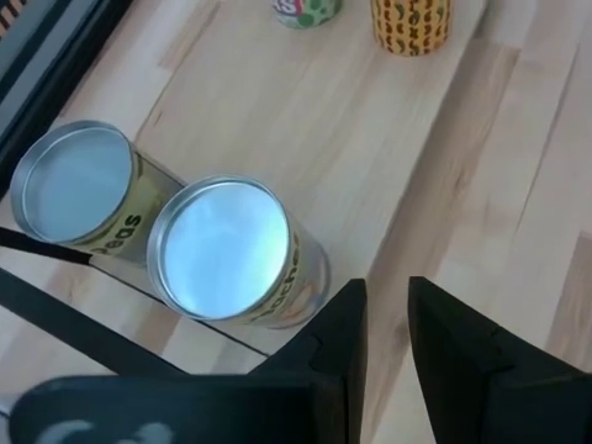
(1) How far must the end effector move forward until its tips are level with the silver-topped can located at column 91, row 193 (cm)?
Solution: 9.7 cm
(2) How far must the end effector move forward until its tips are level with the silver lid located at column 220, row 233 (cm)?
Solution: 7.5 cm
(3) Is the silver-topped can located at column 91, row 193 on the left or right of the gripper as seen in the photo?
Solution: Left
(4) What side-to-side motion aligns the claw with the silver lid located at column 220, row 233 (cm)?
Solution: 7.0 cm to the left
